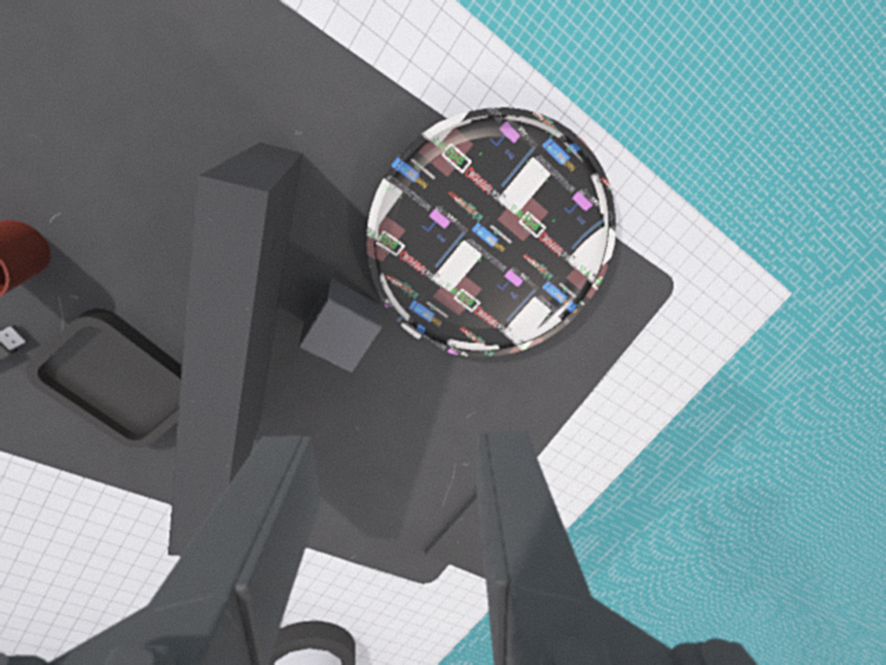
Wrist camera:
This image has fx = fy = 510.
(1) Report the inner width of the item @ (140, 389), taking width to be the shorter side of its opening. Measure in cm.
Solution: 5.6 cm.
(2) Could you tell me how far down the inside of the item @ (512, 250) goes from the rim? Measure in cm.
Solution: 1.2 cm.
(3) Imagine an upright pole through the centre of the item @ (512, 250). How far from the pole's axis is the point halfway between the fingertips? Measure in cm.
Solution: 8.0 cm.
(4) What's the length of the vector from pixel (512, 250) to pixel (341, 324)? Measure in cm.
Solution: 12.5 cm.
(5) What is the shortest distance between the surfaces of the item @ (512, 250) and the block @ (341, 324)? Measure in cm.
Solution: 0.6 cm.
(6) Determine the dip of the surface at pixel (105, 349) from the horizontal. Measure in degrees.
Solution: 0°.
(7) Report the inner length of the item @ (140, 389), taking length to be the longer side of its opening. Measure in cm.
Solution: 7.7 cm.
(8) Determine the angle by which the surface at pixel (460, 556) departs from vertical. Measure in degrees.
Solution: 90°.
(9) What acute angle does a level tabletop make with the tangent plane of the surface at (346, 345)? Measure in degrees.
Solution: 0°.
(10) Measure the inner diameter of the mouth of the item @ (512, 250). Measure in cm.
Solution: 15.4 cm.
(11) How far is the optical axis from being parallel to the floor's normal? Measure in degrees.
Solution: 27°.
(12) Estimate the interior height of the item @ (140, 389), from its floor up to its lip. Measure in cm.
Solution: 0.8 cm.
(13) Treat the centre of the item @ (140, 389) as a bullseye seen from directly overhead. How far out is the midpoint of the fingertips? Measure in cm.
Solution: 20.6 cm.
